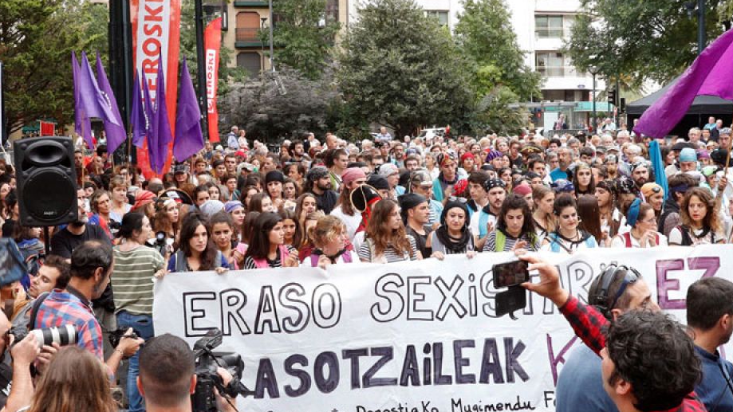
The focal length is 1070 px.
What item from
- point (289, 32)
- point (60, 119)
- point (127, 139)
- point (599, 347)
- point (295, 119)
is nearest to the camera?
point (599, 347)

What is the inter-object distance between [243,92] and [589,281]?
34.5 meters

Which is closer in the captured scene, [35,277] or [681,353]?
[681,353]

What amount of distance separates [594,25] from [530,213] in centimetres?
4584

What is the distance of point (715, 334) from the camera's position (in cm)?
410

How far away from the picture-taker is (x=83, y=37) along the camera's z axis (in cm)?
4766

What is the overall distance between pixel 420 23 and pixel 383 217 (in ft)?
121

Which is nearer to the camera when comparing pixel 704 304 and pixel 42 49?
pixel 704 304

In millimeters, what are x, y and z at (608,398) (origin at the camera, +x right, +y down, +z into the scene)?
(870, 692, 3808)

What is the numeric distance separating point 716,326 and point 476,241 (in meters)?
5.76

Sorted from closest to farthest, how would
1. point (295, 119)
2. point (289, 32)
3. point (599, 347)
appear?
point (599, 347) < point (295, 119) < point (289, 32)

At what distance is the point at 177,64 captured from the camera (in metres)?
15.0

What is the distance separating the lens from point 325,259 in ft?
27.2

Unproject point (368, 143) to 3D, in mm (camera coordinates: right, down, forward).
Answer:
(39, -1293, 22222)

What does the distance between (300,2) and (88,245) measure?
71.1 m

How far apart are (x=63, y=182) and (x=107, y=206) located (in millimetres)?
3841

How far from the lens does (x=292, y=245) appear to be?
30.6ft

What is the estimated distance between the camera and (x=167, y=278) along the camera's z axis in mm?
8182

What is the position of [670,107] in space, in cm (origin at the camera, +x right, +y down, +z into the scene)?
(304, -99, 1068)

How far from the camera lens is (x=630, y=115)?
3069cm

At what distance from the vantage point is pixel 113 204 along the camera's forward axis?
12052 millimetres

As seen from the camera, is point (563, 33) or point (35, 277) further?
point (563, 33)

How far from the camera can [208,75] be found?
24.7m
